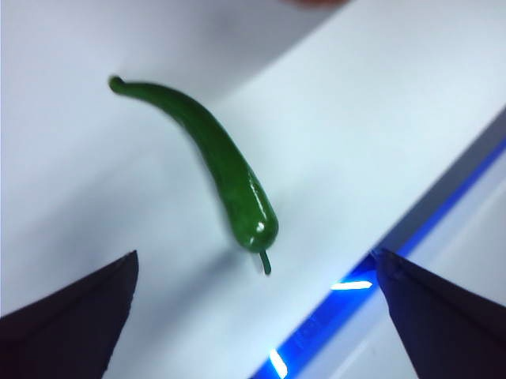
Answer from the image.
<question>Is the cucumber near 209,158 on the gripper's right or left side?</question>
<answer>Left</answer>
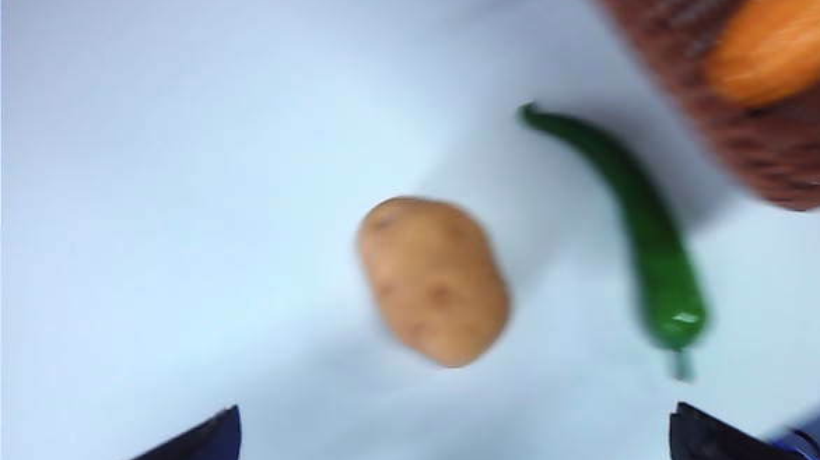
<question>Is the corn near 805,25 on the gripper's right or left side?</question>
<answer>Right</answer>
